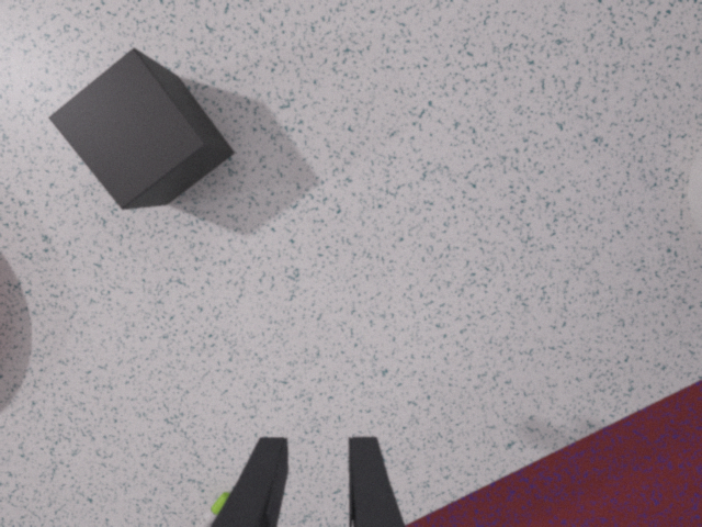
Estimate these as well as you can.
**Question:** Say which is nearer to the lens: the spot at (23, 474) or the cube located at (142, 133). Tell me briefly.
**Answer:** The nearer one is the cube located at (142, 133).

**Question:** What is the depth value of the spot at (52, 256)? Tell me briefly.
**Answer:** 26.1 centimeters, roughly.

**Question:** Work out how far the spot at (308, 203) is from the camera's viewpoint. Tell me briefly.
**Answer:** Around 25.5 centimeters.

